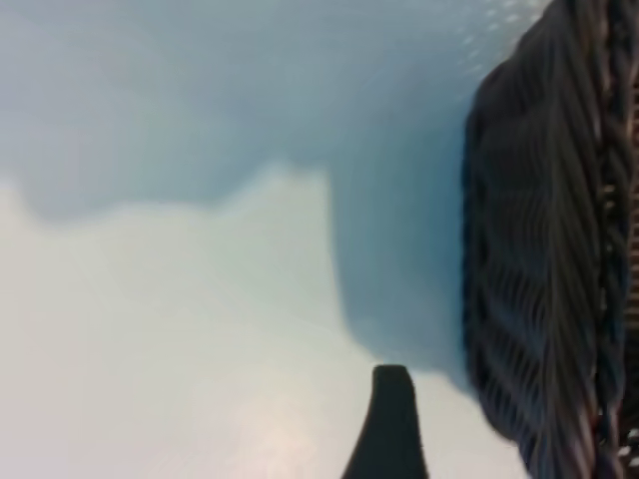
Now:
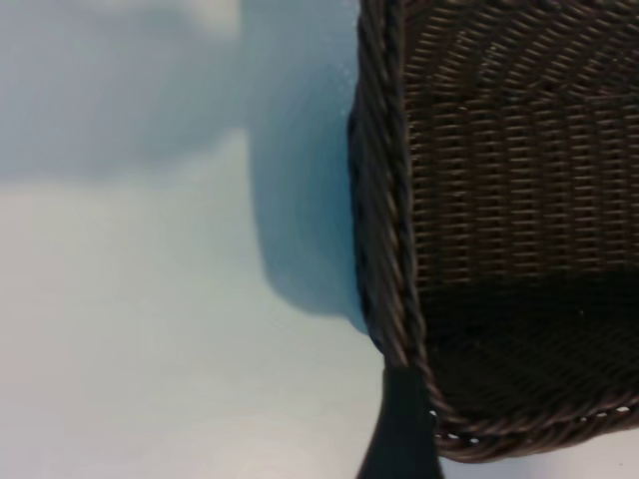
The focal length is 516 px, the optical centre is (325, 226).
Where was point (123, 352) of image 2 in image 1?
out of view
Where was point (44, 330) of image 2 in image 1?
out of view
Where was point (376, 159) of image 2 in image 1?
moved
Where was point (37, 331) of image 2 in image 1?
out of view
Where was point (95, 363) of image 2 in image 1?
out of view
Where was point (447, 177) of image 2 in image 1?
out of view
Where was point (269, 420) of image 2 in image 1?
out of view
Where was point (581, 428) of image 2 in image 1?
out of view
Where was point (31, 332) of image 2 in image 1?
out of view
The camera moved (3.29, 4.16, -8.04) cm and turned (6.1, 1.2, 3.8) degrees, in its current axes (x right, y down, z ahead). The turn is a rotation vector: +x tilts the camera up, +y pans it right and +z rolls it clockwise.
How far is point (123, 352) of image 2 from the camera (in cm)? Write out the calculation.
Match in image 1: out of view, so can't triangulate
Depth: about 18.6 cm
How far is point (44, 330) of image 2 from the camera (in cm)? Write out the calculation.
Match in image 1: out of view, so can't triangulate
Depth: about 17.7 cm
